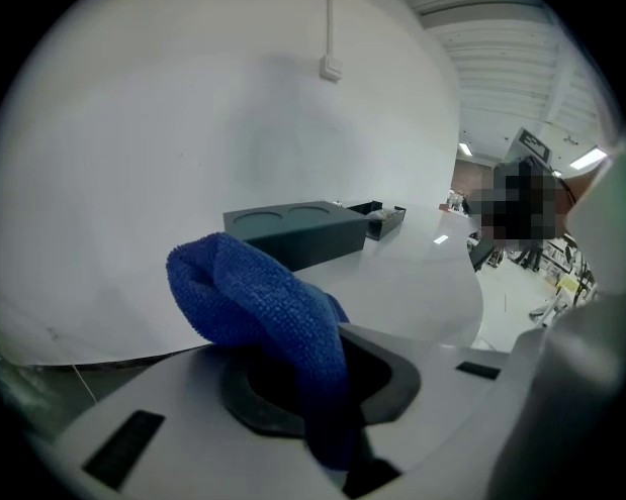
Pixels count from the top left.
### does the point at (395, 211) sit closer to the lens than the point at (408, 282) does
no

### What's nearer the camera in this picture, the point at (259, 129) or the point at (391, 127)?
the point at (259, 129)

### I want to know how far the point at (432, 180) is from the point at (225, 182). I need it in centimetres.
159.2 cm

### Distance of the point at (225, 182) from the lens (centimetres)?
42.6 cm

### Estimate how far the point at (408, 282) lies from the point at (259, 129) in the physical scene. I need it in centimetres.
58.0 cm

